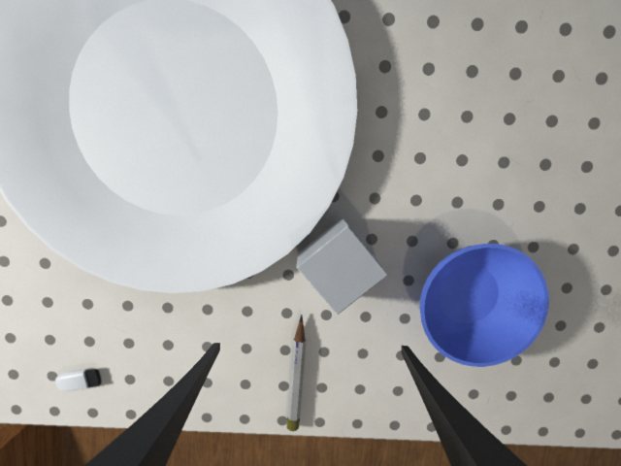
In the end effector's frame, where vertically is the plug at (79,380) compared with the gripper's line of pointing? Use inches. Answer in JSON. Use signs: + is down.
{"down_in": 3.3}

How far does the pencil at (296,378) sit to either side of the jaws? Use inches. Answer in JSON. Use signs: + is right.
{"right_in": -0.5}

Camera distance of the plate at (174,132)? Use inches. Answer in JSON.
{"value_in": 10.6}

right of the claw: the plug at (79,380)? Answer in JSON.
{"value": false}

